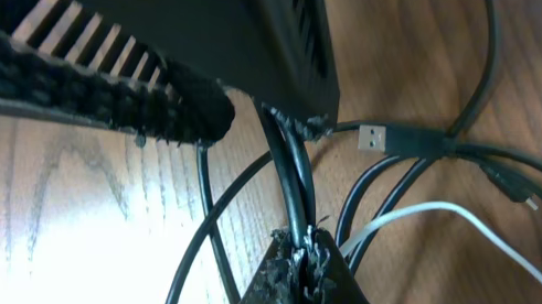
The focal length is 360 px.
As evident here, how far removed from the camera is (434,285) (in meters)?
0.176

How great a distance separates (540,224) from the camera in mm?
171

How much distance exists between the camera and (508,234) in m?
0.173

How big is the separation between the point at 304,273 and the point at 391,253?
4.72 inches

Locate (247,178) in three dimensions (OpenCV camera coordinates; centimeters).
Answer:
(-1.2, 1.5, 20.3)

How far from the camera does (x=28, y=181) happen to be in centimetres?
23.0

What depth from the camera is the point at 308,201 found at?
0.311ft

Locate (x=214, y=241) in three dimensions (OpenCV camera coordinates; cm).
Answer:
(-3.0, 4.9, 20.1)

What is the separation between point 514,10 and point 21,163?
1.018 feet

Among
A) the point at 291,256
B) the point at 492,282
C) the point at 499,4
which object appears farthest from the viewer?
the point at 499,4

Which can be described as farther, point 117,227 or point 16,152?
point 16,152

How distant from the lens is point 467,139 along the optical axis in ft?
0.603

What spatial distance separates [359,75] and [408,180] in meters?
0.065

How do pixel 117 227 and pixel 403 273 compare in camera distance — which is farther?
pixel 117 227

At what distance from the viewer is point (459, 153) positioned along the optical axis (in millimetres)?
179

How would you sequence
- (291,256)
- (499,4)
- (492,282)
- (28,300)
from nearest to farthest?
(291,256) → (492,282) → (499,4) → (28,300)

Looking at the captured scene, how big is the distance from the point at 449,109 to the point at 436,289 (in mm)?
94

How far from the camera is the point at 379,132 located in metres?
0.186

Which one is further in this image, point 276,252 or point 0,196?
point 0,196

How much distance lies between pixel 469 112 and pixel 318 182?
0.295 feet

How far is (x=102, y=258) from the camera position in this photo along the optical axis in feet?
0.694

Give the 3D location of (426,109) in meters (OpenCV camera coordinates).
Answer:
(0.086, -0.023, 0.191)

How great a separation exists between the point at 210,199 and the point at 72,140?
0.322 ft
